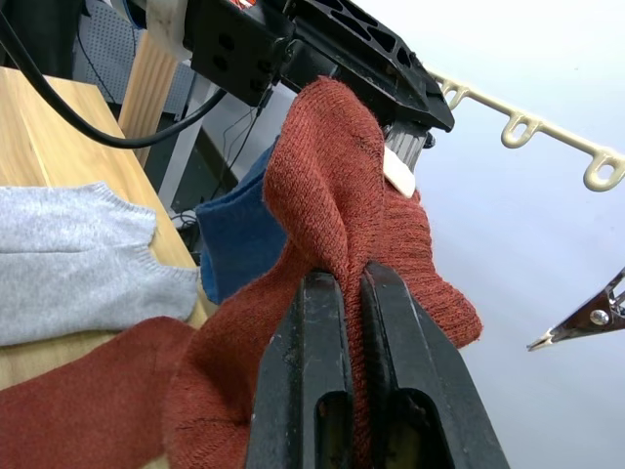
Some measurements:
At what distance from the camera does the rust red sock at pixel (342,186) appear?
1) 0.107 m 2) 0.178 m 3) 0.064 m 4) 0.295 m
1
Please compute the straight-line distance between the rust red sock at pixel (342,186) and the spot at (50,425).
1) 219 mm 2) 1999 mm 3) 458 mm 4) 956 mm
1
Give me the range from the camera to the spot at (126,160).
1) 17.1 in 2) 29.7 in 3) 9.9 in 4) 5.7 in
1
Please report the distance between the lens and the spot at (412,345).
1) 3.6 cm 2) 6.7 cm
2
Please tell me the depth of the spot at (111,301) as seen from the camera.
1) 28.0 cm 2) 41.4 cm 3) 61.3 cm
1
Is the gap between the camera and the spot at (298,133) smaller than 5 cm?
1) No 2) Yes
1
